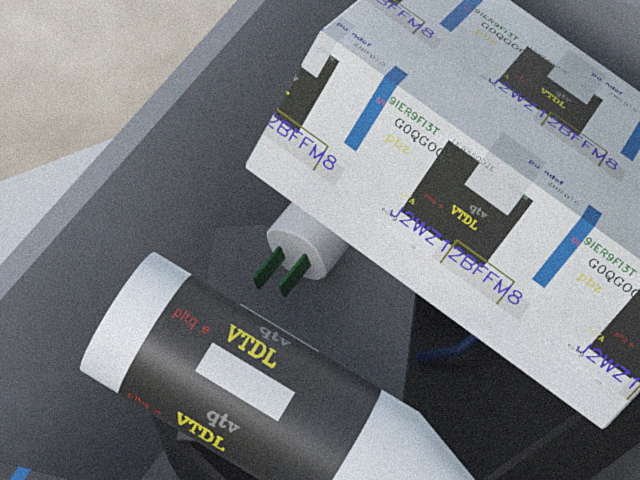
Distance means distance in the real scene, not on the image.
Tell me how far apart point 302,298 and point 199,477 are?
0.080m

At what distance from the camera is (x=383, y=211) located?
47.3cm

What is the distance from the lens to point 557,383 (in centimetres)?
47.6

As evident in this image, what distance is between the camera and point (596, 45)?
21.95 inches

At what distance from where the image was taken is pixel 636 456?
0.602m

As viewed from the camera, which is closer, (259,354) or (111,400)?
(259,354)

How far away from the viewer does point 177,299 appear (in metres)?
0.453

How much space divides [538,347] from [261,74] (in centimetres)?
18.4

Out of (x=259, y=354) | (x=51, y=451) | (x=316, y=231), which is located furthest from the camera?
(x=51, y=451)

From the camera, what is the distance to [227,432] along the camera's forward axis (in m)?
0.450

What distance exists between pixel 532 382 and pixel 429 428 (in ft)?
0.370

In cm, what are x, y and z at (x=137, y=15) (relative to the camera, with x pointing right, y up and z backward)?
(-13.5, 16.7, -102.6)

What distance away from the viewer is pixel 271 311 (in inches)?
21.43

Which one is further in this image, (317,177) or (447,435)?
(447,435)

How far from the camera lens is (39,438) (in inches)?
22.13

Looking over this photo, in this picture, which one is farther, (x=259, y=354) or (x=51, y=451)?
(x=51, y=451)

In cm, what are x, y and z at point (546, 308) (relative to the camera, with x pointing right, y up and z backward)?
(7.6, -2.3, -46.3)

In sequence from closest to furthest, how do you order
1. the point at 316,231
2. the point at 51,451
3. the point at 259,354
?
the point at 259,354, the point at 316,231, the point at 51,451

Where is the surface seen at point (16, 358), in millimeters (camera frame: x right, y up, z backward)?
(-116, -45, -528)

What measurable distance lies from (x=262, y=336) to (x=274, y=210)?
0.189 meters

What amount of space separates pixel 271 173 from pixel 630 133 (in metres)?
0.129

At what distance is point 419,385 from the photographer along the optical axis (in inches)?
22.73

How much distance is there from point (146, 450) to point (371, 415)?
21.1cm
